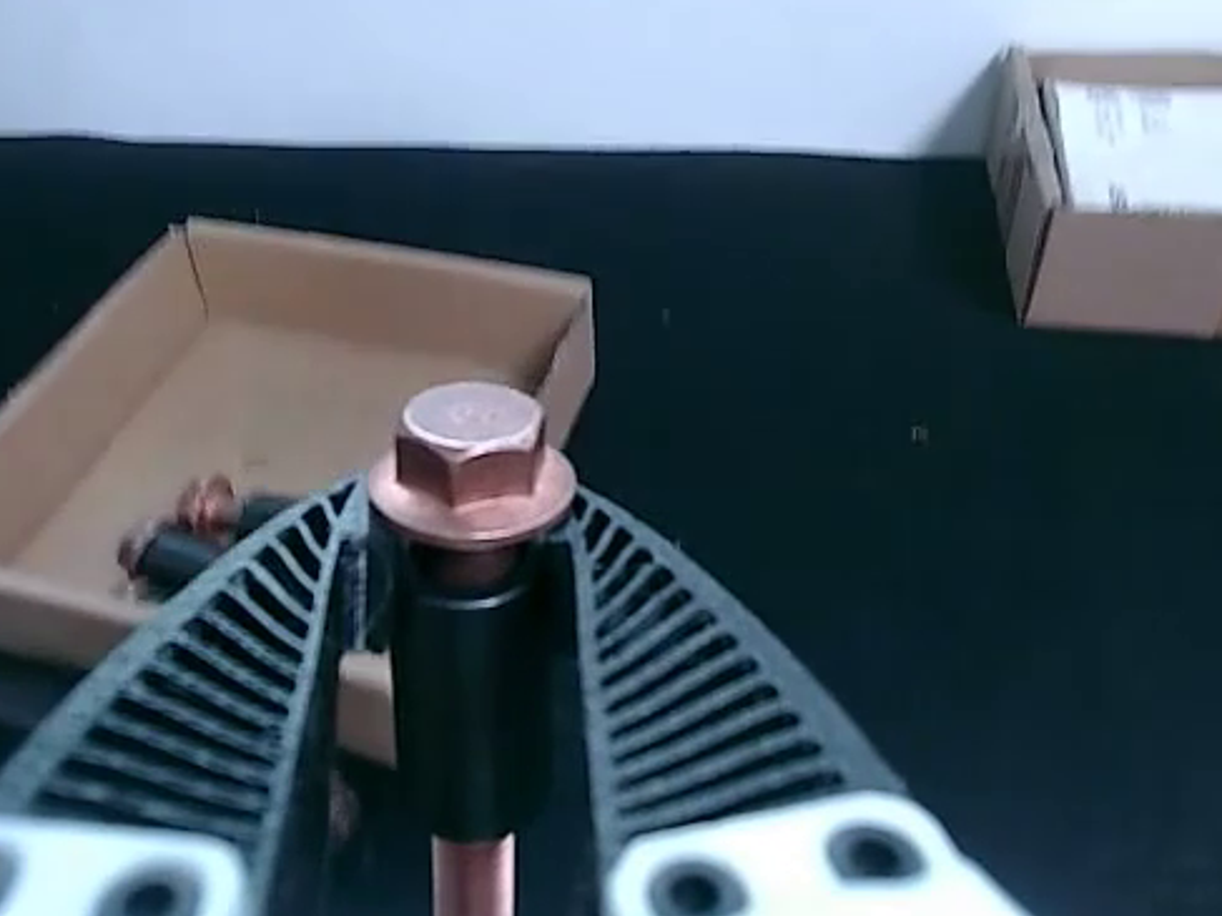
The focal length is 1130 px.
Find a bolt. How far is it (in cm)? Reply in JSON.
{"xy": [475, 458], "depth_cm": 11.9}
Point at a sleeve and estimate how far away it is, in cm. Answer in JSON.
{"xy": [467, 693], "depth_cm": 12.5}
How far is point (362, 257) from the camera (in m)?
0.40
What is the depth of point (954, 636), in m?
0.31
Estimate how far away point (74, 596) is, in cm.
30.4
